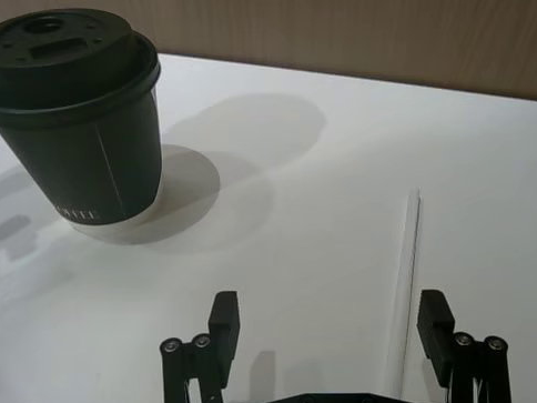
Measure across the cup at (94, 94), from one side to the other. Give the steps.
Actual size: about 8.8 cm
Edge pixels: (19, 159), (152, 44)
Size in the image = sqrt((152 - 19)^2 + (159 - 44)^2) = 176 px
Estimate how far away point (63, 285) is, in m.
0.238
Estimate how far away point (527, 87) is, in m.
0.386
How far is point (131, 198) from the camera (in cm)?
24.9
